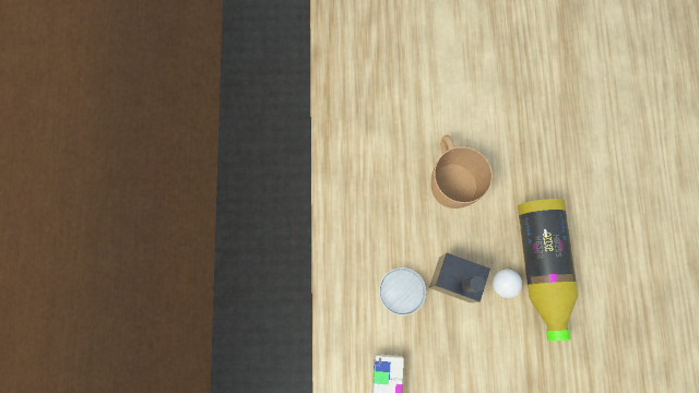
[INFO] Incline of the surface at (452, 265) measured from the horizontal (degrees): 0 deg
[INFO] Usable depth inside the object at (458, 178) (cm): 6.7 cm
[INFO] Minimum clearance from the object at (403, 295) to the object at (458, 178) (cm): 10.5 cm
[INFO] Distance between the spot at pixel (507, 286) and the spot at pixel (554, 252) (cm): 7.7 cm
